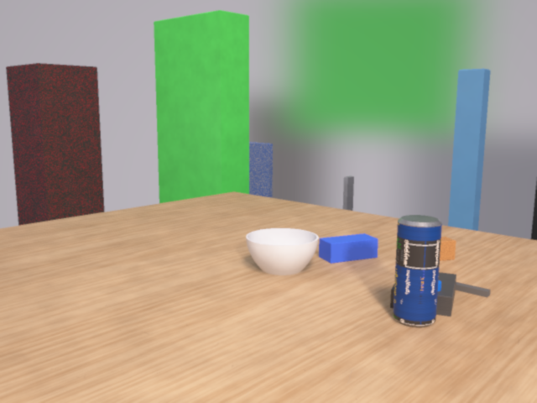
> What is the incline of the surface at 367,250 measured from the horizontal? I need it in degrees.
90
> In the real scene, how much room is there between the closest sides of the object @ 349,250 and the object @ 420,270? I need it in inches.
9.2
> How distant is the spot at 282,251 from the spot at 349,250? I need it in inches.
6.5
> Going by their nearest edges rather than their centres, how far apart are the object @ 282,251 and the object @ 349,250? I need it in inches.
1.4
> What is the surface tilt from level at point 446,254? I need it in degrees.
90
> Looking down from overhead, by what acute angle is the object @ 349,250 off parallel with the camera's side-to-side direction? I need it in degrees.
23
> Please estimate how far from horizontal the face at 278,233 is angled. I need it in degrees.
81
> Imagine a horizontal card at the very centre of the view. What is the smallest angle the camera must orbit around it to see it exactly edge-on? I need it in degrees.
10
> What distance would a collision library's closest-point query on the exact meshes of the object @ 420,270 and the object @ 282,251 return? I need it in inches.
7.3
